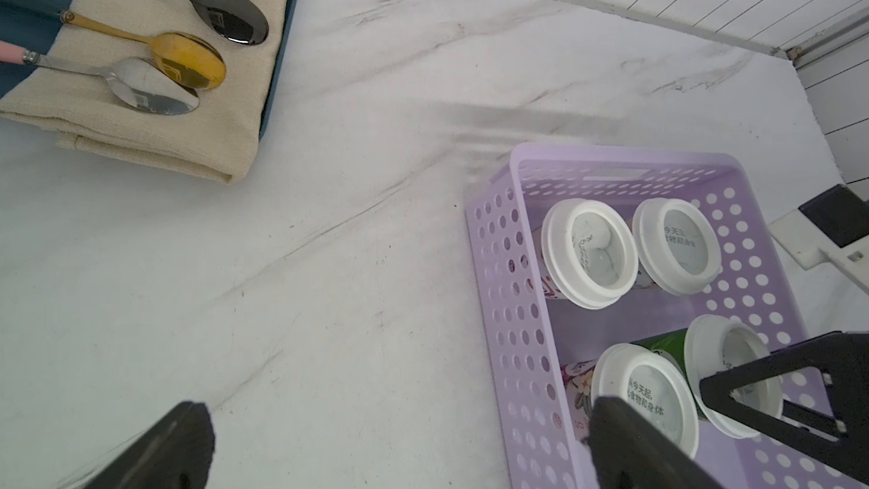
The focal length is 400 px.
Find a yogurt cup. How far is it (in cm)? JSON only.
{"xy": [590, 240], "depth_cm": 29.2}
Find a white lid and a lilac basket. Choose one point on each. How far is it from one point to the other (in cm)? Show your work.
White lid: pixel (634, 375), depth ≈ 25.8 cm
Lilac basket: pixel (542, 332), depth ≈ 24.2 cm
Offset across the image ≈ 7.1 cm
Depth offset = 25.8 − 24.2 = 1.6 cm
Distance = √(offset across the image² + depth offset²) = √(7.1² + 1.6²) = 7.3 cm
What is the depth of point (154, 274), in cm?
24.8
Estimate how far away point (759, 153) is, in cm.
53.1
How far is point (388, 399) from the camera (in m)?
0.273
